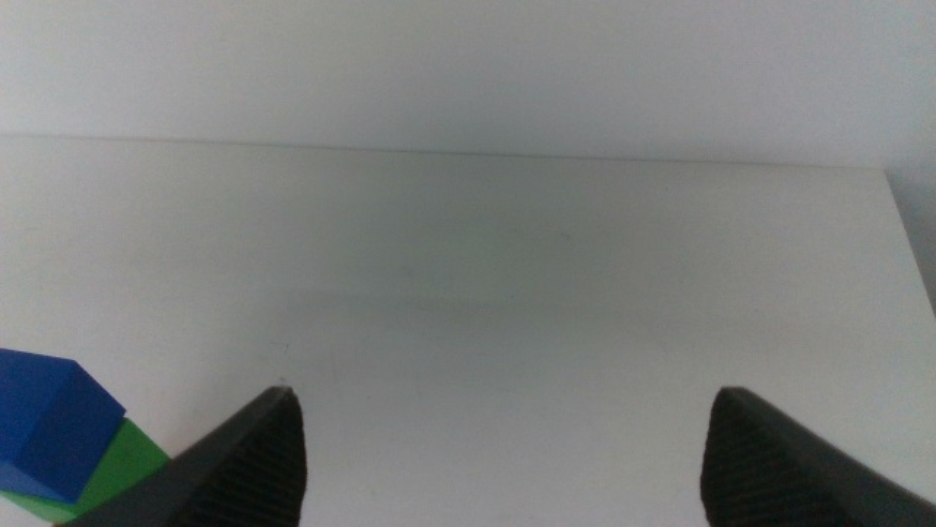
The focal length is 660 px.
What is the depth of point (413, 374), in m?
0.48
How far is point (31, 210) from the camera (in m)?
0.59
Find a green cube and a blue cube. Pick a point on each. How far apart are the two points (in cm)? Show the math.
Green cube: pixel (135, 458), depth ~ 33.8 cm
Blue cube: pixel (60, 412), depth ~ 29.4 cm
Offset in the image plane ~ 3.5 cm
Depth offset = 33.8 - 29.4 = 4.4 cm
Total distance = sqrt(offset in the image plane**2 + depth offset**2) = sqrt(3.5**2 + 4.4**2) = 5.6 cm
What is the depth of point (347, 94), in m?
0.60
